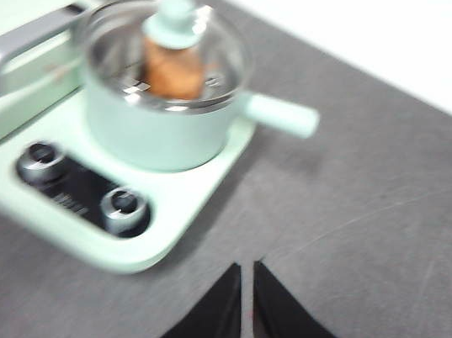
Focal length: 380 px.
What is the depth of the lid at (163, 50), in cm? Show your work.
Physical size ≈ 15.3 cm
Endpoints: (79, 41), (250, 61)
Apparent size = sqrt((250 - 79)^2 + (61 - 41)^2) = 172 px
Depth = focal length * physical size / apparent size = 380 * 15.3 / 172 = 33.8 cm
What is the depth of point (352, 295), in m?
0.419
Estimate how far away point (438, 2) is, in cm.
61.3
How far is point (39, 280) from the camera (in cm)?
34.0
